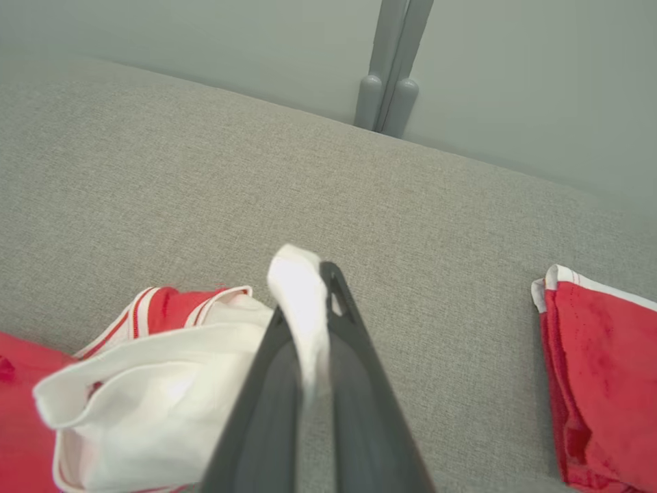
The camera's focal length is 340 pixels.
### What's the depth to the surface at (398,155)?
roughly 34.6 centimetres

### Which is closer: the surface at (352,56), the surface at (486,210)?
the surface at (486,210)

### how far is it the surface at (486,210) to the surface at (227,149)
roughly 25.3 centimetres

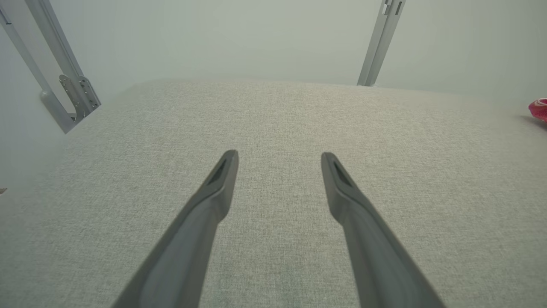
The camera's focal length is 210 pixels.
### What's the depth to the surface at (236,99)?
roughly 34.7 centimetres

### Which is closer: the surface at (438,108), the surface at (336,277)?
the surface at (336,277)

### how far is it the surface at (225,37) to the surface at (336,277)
roughly 62.0 centimetres

